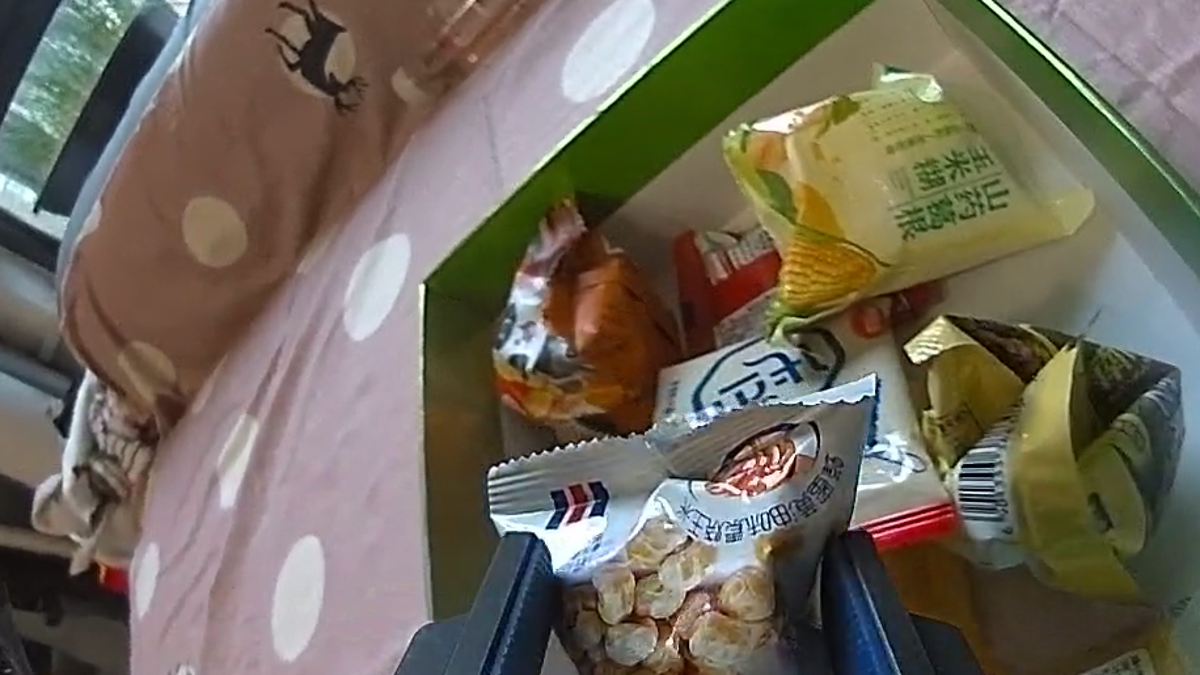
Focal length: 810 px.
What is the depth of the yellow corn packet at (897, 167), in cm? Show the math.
True span ~ 5.3 cm
Opposite edges: (869, 88), (937, 279)
Apparent span = sqrt((937 - 869)**2 + (279 - 88)**2) = 203 px
Depth = focal length * true span / apparent span = 810 * 5.3 / 203 = 21.1 cm
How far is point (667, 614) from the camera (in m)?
0.11
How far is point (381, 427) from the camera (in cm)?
41.3
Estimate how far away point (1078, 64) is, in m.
0.23
